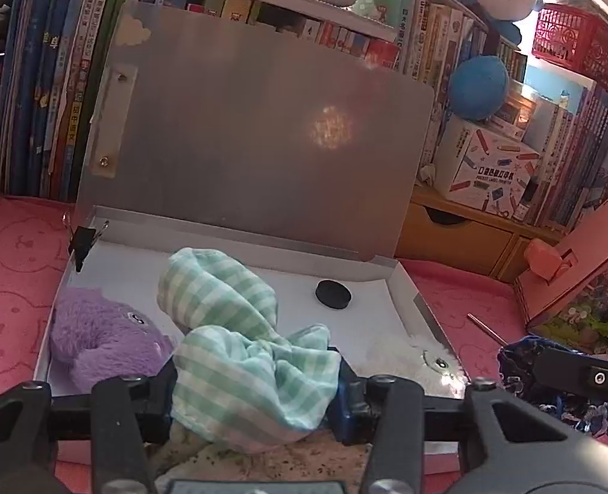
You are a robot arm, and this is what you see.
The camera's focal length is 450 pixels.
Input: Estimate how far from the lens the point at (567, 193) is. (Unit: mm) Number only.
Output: 597
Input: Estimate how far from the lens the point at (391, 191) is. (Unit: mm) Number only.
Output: 446
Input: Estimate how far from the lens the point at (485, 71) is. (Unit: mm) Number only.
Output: 453
